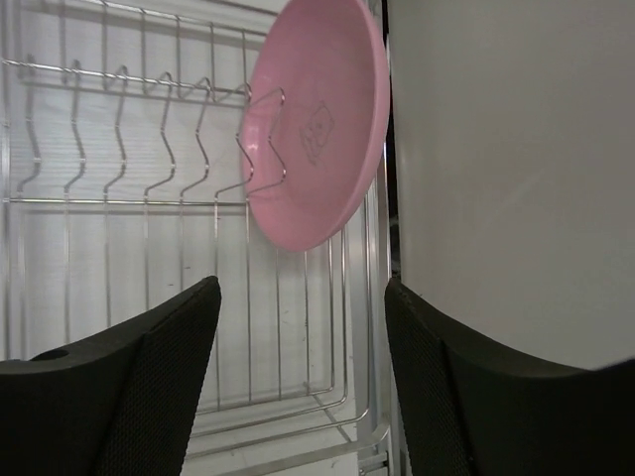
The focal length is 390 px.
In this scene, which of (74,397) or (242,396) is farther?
(242,396)

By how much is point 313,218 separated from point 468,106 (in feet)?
0.736

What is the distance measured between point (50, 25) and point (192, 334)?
354 mm

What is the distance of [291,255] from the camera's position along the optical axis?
0.413 m

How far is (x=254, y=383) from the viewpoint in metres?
0.398

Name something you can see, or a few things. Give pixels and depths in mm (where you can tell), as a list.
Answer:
- pink plate [317, 119]: 308 mm
- silver wire dish rack [119, 150]

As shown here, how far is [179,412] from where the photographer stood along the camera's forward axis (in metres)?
0.106

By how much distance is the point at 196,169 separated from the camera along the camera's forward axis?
0.374 m

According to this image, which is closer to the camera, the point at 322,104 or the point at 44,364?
the point at 44,364

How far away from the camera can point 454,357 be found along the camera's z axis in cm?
7.6

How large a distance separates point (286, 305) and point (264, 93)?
21.1 cm

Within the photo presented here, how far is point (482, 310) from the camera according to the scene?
389mm

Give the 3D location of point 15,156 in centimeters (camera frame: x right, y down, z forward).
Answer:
(-25.0, -7.3, 31.8)

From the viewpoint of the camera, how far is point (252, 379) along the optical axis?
397 mm

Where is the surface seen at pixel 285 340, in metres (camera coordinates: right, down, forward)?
(-0.034, 0.102, 0.410)

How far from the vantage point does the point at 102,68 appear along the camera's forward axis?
34.1 centimetres

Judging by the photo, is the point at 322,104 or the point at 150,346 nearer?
the point at 150,346

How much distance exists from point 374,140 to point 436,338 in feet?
0.537
